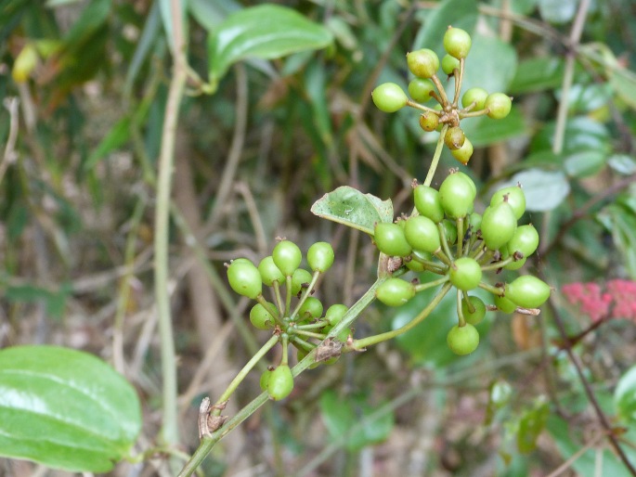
deeper object, the berry cluster located at <463, 251> vs the spot at <23, 365>	The spot at <23, 365>.
deeper object, the unripe green fruit located at <498, 225> vs the spot at <0, 396>	The spot at <0, 396>.
deeper object, the spot at <41, 409> vs the spot at <485, 101>	The spot at <41, 409>.
the umbel of berries located at <444, 98> depth estimate	19.0 cm.
depth of the plant stem located at <406, 327>	17.8 cm.
estimated 3D distance, the umbel of berries located at <444, 98> to the unripe green fruit located at <498, 225>	2.9 cm.
the berry cluster located at <463, 251> ↔ the plant stem located at <406, 327> distance	2.2 cm.
